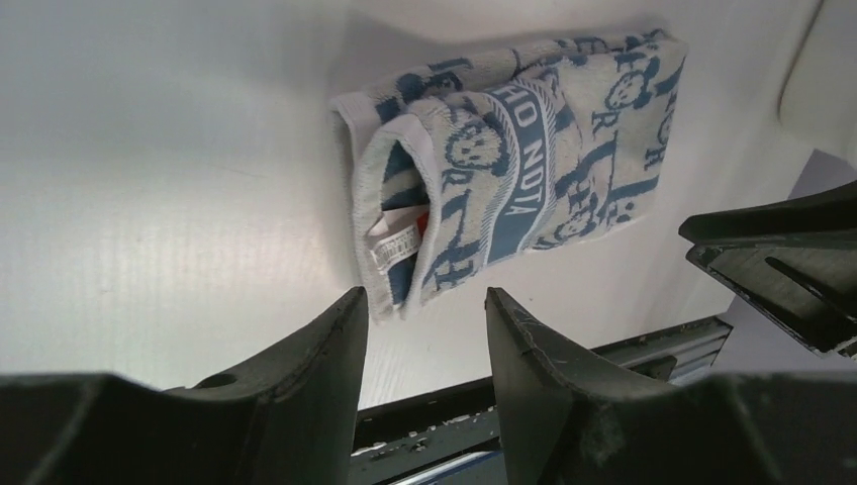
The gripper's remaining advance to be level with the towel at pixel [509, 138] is 8.1 cm.
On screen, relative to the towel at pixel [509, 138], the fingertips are lower.
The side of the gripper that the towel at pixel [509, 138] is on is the right.
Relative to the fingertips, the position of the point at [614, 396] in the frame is lower.
